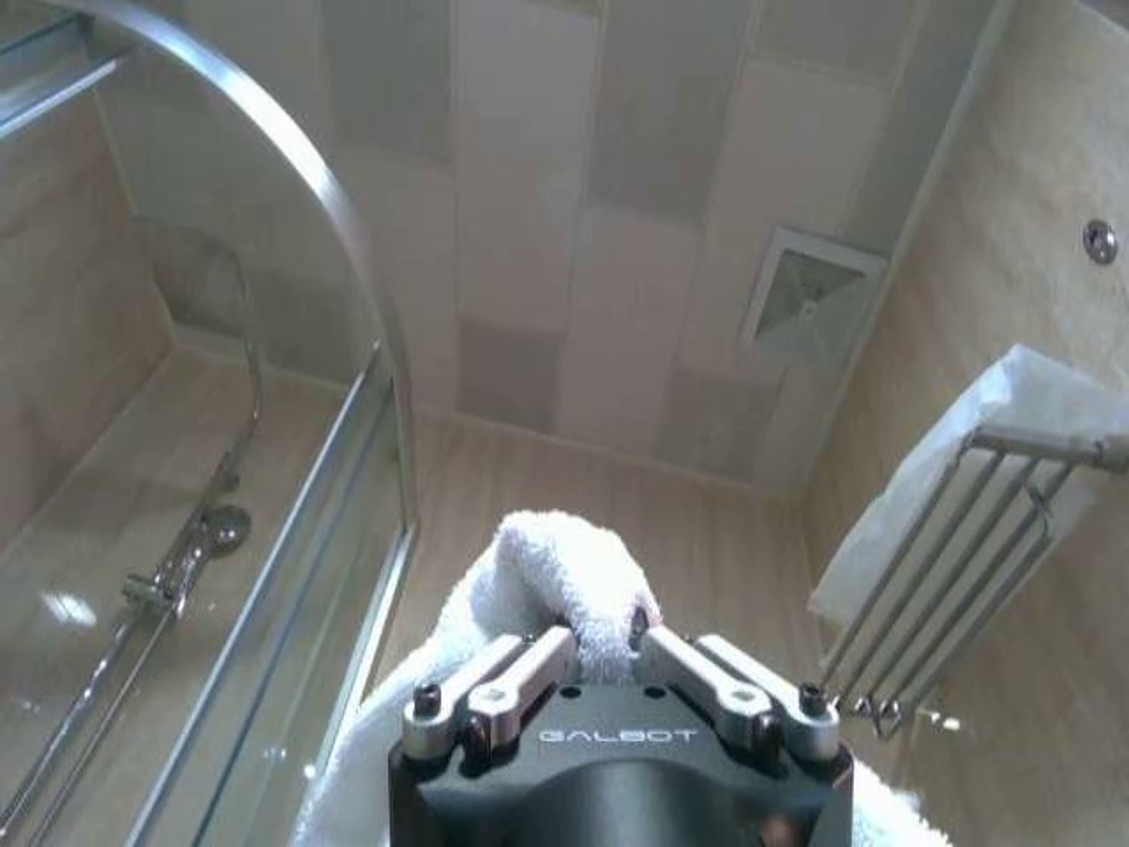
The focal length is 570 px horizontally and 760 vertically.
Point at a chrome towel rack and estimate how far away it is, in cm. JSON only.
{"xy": [978, 537], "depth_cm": 79.7}
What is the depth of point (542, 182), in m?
1.33
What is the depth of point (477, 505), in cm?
155.8
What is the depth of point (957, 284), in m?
1.09
